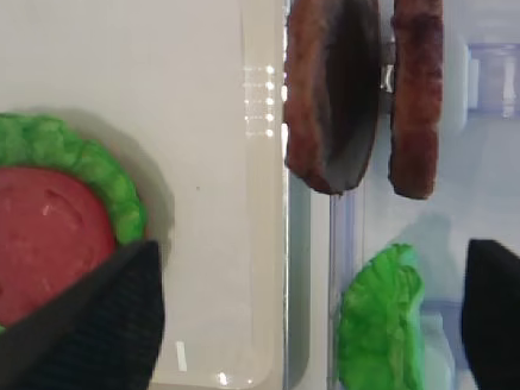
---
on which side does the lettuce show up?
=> right
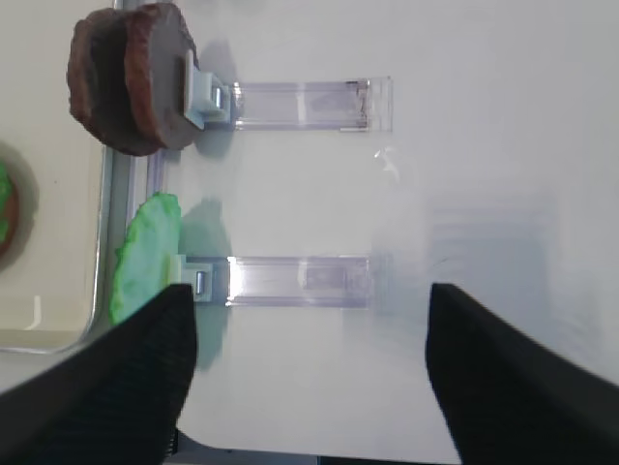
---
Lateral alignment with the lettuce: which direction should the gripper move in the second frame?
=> left
